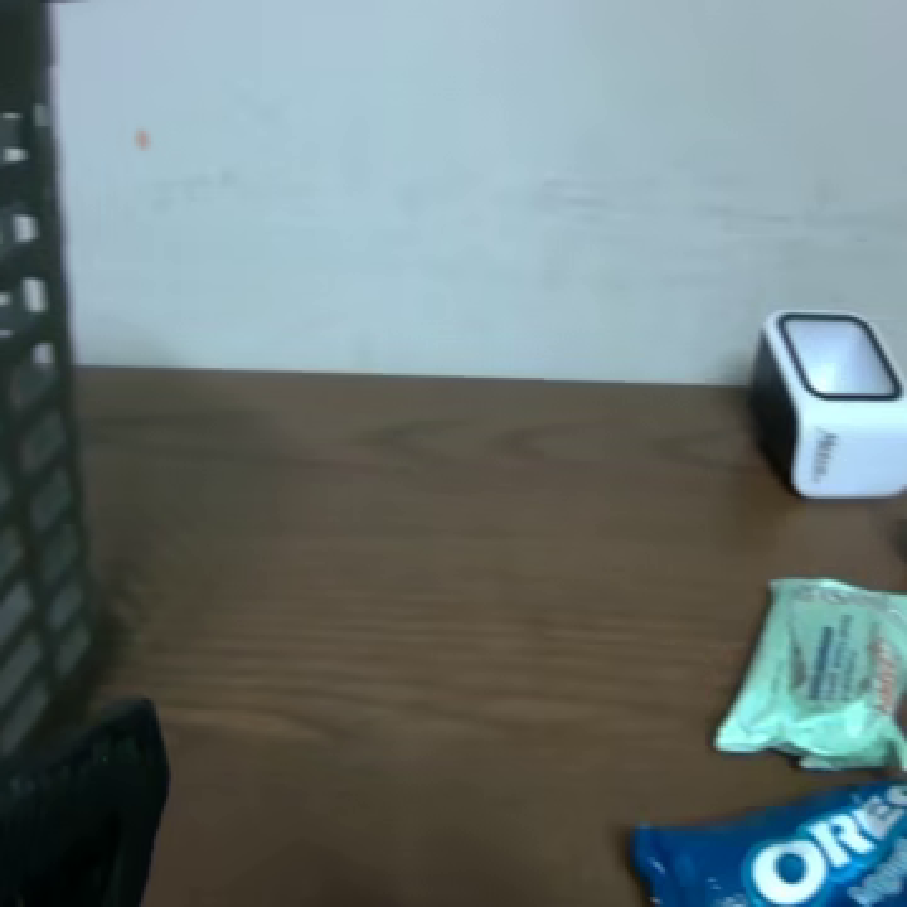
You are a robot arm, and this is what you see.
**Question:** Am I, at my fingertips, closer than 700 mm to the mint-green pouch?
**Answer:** Yes.

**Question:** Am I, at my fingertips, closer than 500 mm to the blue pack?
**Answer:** Yes.

